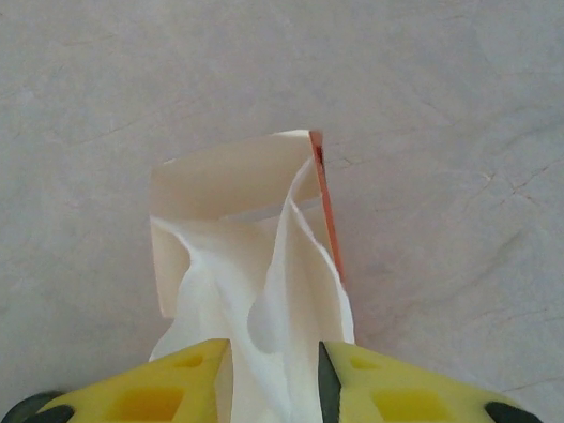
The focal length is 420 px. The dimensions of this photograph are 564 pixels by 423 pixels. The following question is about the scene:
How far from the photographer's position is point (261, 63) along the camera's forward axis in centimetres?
24.8

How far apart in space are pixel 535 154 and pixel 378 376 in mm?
200

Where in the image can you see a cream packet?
(227,175)

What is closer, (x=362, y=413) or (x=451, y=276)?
(x=362, y=413)

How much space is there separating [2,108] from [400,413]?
0.949ft

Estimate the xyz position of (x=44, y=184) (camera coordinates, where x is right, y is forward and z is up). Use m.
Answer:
(-0.142, 0.246, 0.016)

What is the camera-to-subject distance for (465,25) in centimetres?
24.2

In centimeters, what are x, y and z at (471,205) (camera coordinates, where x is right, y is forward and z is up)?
(9.9, 22.2, 0.3)

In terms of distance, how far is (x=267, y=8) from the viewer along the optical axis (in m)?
0.26

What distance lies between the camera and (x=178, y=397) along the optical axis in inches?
2.72

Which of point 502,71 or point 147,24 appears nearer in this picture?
point 502,71

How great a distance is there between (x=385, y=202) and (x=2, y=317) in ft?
0.73

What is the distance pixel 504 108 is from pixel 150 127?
0.20 metres

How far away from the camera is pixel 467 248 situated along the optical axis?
0.22 m

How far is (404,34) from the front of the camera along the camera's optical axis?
0.24 m

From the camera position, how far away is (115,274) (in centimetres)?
23.2

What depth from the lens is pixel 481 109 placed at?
0.23m

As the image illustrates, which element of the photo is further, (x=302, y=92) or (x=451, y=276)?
(x=302, y=92)
